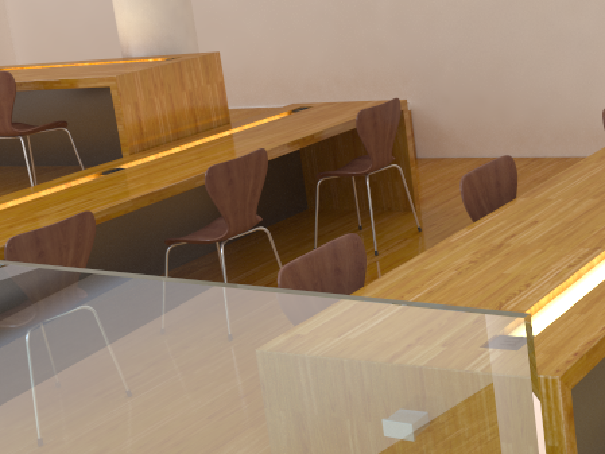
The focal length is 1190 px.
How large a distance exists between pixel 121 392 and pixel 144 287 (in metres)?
0.33

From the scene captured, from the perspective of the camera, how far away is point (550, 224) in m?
3.45

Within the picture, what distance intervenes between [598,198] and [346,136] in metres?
3.02

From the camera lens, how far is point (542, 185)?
13.0 ft

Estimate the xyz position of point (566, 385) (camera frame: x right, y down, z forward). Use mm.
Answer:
(529, 320, 2368)

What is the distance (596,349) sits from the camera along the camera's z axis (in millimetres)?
2487

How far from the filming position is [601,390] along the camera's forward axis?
2.54 m

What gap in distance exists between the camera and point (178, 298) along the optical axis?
284cm

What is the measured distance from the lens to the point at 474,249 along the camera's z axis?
3.31 meters

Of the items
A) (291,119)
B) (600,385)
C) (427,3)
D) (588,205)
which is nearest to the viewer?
(600,385)

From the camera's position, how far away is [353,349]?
8.26 ft

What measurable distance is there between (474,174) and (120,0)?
3.34m

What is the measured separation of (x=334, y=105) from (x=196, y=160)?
4.33 ft

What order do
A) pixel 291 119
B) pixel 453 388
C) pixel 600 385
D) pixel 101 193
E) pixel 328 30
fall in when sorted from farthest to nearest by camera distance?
pixel 328 30, pixel 291 119, pixel 101 193, pixel 600 385, pixel 453 388

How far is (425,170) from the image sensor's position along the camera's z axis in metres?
7.44

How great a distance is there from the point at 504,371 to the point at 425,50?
18.2 ft

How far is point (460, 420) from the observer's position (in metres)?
2.38

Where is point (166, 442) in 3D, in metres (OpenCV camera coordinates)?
(-0.33, 0.53, 3.02)

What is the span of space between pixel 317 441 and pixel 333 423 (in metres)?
0.07

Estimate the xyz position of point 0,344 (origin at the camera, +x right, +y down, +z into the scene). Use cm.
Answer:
(-81, 32, 337)

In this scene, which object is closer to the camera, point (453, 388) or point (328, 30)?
point (453, 388)

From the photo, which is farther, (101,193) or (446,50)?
(446,50)

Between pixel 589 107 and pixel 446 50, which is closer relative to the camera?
pixel 589 107
